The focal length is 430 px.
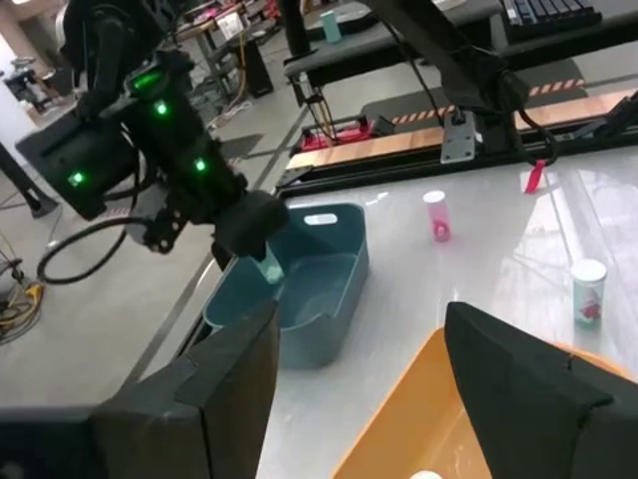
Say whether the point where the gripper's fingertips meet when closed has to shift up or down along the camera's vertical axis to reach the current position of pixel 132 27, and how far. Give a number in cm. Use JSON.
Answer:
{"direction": "up", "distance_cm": 17.3}

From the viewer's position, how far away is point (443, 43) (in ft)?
1.625

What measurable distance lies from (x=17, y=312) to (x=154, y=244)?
2.907 m

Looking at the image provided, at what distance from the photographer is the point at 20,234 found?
367.1cm

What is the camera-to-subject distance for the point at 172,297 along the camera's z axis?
2254 millimetres

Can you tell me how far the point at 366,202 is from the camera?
26.84 inches

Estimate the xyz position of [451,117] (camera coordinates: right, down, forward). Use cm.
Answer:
(23.1, -21.2, 74.6)

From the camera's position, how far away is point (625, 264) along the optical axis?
1.399 feet

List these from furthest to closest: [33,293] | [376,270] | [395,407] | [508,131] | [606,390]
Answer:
[33,293] → [508,131] → [376,270] → [395,407] → [606,390]

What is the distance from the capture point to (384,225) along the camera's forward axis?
2.020 ft

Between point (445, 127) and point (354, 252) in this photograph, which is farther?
point (445, 127)

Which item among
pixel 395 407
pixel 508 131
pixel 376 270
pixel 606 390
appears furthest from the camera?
pixel 508 131

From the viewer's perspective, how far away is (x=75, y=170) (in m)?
0.323

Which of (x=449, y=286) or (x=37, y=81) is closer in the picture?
(x=449, y=286)

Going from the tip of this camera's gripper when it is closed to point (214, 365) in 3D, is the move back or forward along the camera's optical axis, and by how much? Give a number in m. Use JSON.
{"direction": "back", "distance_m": 0.038}

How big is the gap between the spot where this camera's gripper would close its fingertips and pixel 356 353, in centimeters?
36.1

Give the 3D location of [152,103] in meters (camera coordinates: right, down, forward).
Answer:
(-0.131, -0.107, 0.340)

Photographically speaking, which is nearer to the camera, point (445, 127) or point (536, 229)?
point (536, 229)

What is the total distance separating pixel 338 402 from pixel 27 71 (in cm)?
554.2

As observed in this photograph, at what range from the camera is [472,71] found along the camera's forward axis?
20.95 inches

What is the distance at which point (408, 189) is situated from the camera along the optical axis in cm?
66.9

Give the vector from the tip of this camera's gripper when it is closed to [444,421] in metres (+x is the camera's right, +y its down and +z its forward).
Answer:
(0.092, 0.130, 0.243)

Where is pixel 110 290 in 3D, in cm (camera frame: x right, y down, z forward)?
(-120.9, 29.8, 251.1)

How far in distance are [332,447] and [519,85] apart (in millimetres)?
496

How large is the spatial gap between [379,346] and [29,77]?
18.129 ft

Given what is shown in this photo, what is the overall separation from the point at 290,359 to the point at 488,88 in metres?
0.419

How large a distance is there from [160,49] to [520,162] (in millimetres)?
505
